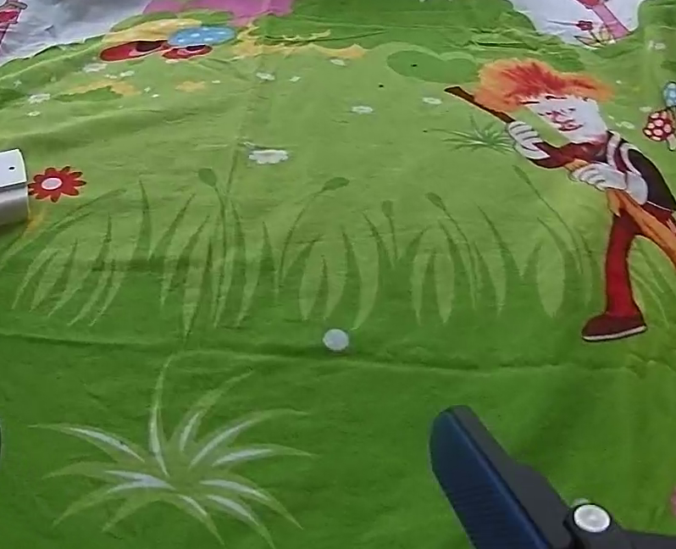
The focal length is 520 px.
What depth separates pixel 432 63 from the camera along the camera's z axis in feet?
1.216

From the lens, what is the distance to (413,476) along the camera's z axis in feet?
0.576

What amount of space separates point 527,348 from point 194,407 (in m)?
0.138

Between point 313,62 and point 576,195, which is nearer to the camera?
point 576,195

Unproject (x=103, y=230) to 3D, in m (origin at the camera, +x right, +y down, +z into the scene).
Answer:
(-0.118, -0.022, 0.245)

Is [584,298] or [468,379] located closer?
[468,379]

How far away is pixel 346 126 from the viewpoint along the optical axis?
1.010 feet

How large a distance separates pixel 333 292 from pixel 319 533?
102mm

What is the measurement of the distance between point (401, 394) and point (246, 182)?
5.53 inches

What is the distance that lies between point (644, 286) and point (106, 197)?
0.948ft

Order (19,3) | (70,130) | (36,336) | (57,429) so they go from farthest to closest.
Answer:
1. (19,3)
2. (70,130)
3. (36,336)
4. (57,429)

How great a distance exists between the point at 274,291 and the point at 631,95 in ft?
1.101

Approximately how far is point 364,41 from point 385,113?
11.3 cm

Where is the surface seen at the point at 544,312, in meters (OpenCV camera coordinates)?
(0.094, 0.017, 0.223)

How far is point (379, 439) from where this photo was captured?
0.184 m

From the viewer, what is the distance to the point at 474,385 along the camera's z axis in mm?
200

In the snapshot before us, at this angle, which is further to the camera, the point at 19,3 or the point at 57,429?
the point at 19,3

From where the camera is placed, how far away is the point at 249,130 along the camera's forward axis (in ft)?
0.990

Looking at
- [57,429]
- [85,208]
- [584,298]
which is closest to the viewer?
[57,429]

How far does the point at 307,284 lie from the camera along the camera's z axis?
0.228m

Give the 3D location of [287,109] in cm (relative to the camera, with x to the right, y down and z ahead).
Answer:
(-2.9, -10.4, 31.8)

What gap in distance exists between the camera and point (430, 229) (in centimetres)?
25.4

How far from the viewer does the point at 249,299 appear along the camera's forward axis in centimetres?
22.1
